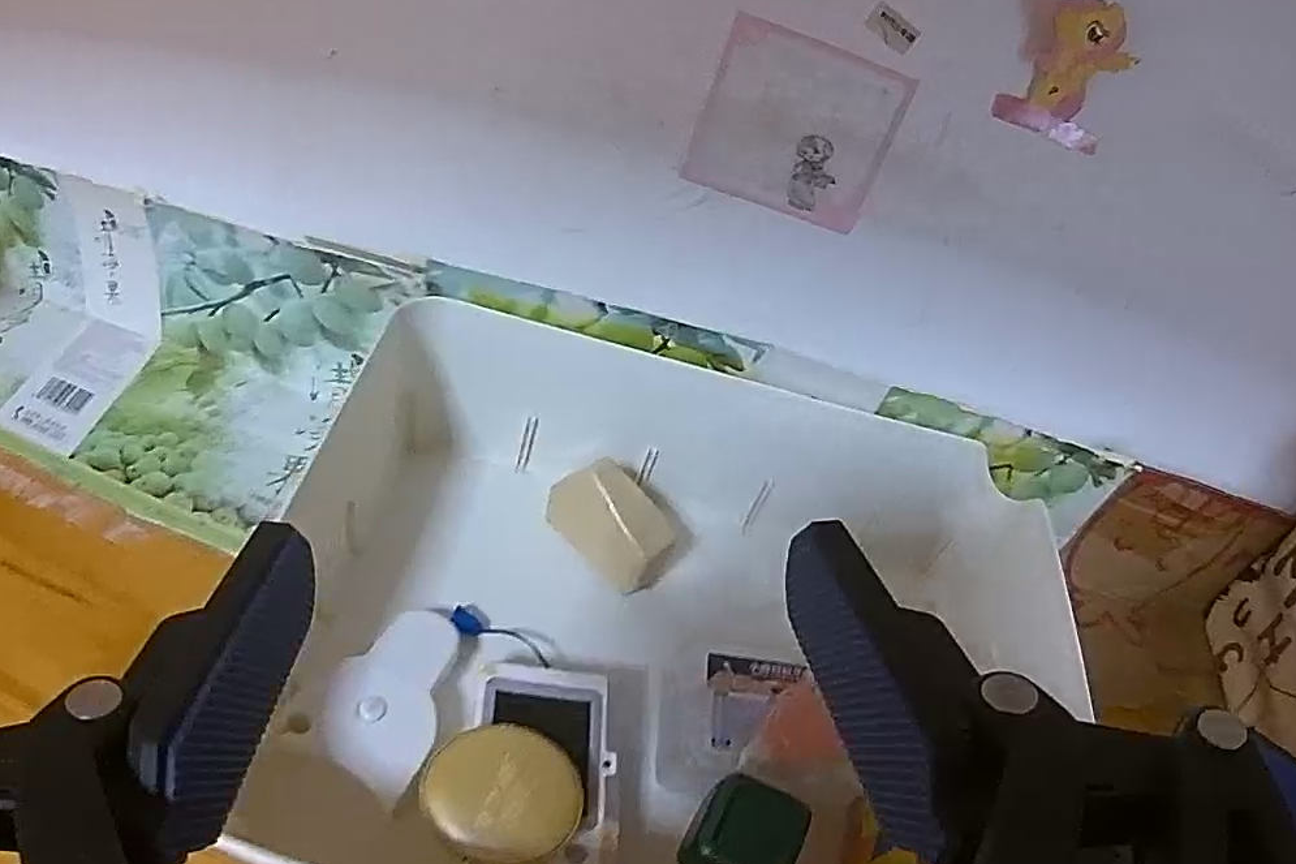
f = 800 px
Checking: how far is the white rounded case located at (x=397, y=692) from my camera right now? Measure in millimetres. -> Roughly 280 mm
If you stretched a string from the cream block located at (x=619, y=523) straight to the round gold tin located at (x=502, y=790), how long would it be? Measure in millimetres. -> Roughly 134 mm
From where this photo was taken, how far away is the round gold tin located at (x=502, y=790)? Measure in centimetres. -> Roughly 23.7 cm
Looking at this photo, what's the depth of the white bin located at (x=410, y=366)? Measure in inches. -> Roughly 14.5 in
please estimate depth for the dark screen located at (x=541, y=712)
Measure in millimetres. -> Roughly 280 mm
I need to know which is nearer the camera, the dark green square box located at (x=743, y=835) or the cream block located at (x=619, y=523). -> The dark green square box
